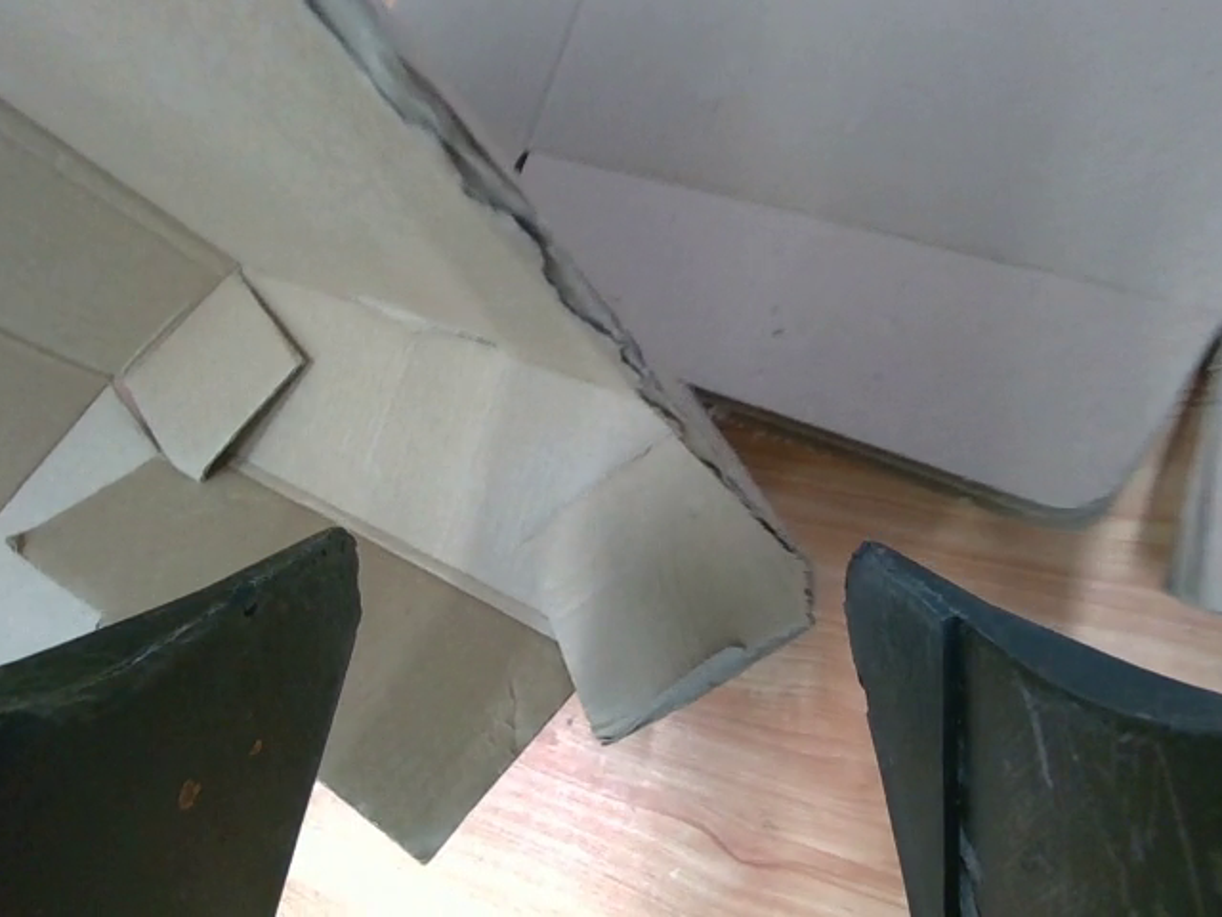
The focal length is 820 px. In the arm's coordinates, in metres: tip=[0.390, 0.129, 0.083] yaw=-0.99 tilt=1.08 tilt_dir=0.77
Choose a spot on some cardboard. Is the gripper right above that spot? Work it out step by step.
Cardboard: pixel (262, 300)
Going straight down, the gripper lands at: (696, 565)
Error right in the image: about -0.149 m
Error up in the image: about 0.090 m
Image right, in the arm's axes = (cos(yaw), sin(yaw)) = (cos(-0.99), sin(-0.99)) = (0.549, -0.836)
Image up, in the arm's axes = (-sin(yaw), cos(yaw)) = (0.836, 0.549)
Move = error right * image right + error up * image up = -0.149 * (0.549, -0.836) + 0.090 * (0.836, 0.549) = (-0.007, 0.174) m
Goal = tip + move = (0.390, 0.129) + (-0.007, 0.174) = (0.383, 0.303) m
Length of the move = sqrt((-0.007)^2 + 0.174^2) = 0.174 m
Lined up (within 0.02 m)? 0.174 >= 0.02, so no
